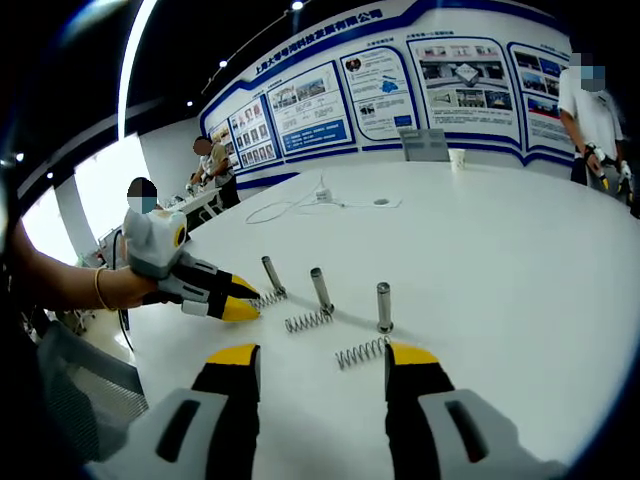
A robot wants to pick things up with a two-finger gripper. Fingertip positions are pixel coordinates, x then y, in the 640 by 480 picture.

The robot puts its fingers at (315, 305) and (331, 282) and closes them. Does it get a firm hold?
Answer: Yes

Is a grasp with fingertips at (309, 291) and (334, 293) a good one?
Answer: Yes

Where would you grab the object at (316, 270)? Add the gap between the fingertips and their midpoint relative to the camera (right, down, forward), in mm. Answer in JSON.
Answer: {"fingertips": [[308, 297], [336, 288]], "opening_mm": 33, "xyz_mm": [-2, 50, 227]}

